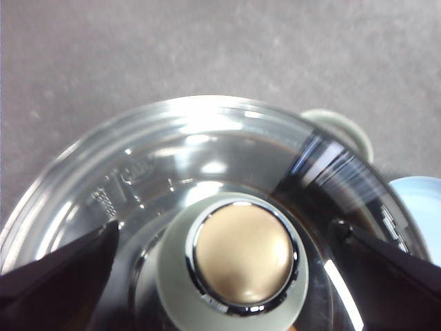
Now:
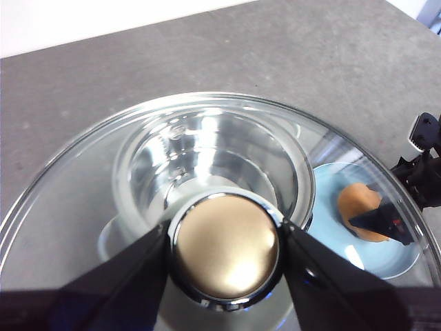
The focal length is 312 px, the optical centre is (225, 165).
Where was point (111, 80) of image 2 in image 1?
[33, 61]
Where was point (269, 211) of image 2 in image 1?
moved
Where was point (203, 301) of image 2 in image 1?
moved
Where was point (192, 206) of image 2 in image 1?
moved
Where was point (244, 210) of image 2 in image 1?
moved
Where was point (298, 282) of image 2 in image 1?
on the gripper
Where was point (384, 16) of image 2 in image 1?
out of view
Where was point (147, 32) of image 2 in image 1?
out of view
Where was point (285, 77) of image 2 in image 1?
[301, 38]
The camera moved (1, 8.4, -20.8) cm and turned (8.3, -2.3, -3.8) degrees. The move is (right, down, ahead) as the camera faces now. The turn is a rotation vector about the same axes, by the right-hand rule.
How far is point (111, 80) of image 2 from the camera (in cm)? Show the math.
Match in image 1: (33, 61)
Lens distortion: small
Without the rotation = (33, 61) rotated by (-8.3, 2.3, 3.8) degrees = (62, 100)
Parallax in x = 62 - 111 = -49 px
Pixels from centre = 62 - 225 = -163 px
Depth = (focal length * move right - pixels from centre * move ahead) / parallax = (312 * 1 - (-163) * (-20.8)) / (-49) = (312 - 3390.4) / (-49) = -3078.4 / (-49) = 62.8 cm
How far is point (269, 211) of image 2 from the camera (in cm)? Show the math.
Match in image 1: it moved, so can't triangulate
Depth by eye ~ 11.4 cm
